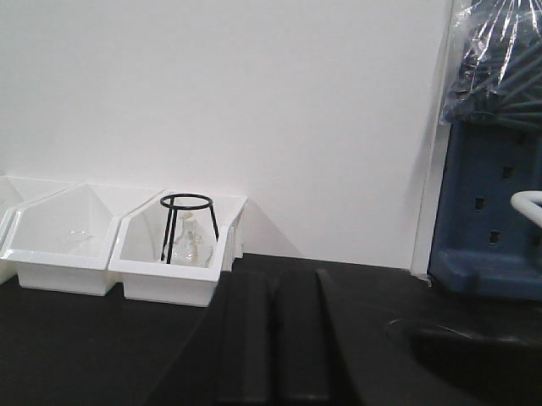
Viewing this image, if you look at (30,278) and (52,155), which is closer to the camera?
(30,278)

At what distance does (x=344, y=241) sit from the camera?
773mm

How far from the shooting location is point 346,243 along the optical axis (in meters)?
0.77

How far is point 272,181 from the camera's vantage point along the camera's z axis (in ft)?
2.50

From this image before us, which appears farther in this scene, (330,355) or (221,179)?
(221,179)

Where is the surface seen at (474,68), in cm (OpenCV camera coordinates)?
(29.4, -17.5, 61.1)

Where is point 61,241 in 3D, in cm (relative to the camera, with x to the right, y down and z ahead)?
(-34.6, 8.7, 70.2)

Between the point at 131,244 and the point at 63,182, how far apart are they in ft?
0.90

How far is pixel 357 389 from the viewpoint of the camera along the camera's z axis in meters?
0.06

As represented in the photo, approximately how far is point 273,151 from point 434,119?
27.8 centimetres

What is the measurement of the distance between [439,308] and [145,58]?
62.9 cm

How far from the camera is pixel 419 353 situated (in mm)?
529

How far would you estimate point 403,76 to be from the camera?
0.70m

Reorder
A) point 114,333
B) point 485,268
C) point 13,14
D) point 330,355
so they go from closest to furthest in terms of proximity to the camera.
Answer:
point 330,355, point 114,333, point 485,268, point 13,14

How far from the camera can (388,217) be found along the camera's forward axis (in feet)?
2.48

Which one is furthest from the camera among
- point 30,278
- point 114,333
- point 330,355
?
point 30,278

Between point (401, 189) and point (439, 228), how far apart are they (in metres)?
0.09

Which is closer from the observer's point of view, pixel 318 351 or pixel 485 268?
pixel 318 351

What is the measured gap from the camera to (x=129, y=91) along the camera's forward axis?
29.50 inches

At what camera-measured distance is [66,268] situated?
1.927ft

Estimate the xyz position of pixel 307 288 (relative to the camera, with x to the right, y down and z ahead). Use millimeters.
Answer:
(9, 24, 102)

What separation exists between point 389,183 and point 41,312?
56.8 cm

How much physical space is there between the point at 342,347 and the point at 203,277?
0.50 m
